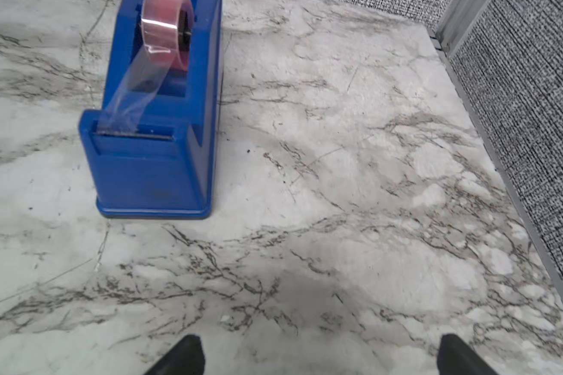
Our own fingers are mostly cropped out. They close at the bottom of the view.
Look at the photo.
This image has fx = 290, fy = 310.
> Determine the lateral and vertical displacement of the end effector required to align it with the blue tape dispenser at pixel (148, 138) in the tool frame. Roughly is fine.
left: 8 cm, then up: 5 cm
> After going 3 cm forward, am I still short of the blue tape dispenser?
yes
